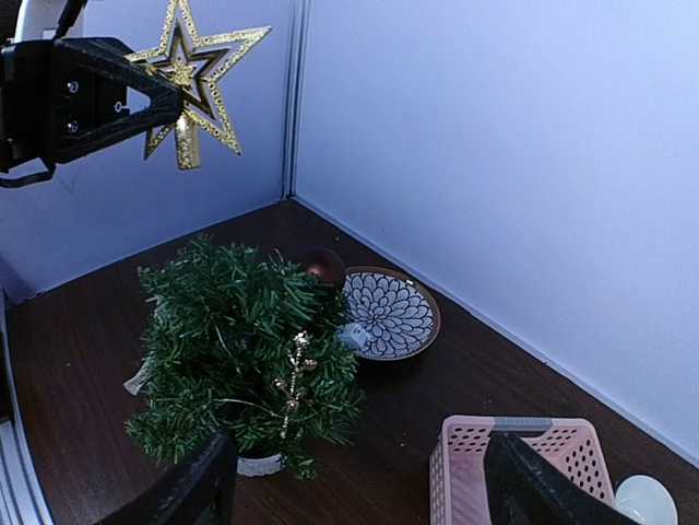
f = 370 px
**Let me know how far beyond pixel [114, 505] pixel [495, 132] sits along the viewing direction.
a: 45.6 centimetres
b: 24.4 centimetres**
b

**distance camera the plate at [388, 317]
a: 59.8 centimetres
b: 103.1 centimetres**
a

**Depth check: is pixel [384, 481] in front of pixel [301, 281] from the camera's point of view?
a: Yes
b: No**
b

